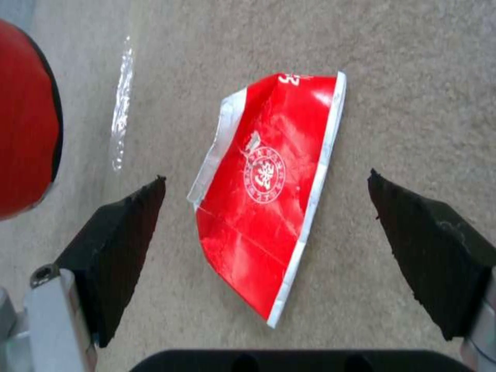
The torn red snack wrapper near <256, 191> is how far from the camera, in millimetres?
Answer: About 213mm
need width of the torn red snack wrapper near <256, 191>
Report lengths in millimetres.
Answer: About 92mm
